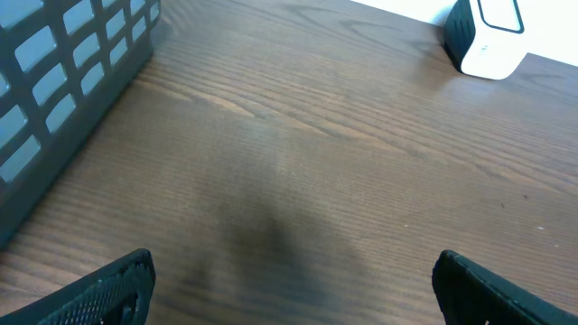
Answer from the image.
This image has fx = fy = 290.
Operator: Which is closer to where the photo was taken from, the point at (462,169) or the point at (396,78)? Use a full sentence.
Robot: Comparing the point at (462,169) with the point at (396,78), the nearer to the camera is the point at (462,169).
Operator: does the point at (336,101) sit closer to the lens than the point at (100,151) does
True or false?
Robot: False.
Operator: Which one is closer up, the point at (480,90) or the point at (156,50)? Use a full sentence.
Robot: Of the point at (480,90) and the point at (156,50), the camera is closer to the point at (156,50).
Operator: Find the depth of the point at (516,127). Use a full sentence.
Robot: The point at (516,127) sits 37.1 cm from the camera.
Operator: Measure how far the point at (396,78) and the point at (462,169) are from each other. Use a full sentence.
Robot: The point at (396,78) and the point at (462,169) are 14.6 cm apart.
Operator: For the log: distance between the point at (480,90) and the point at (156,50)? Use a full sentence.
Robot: The distance of the point at (480,90) from the point at (156,50) is about 42.2 cm.
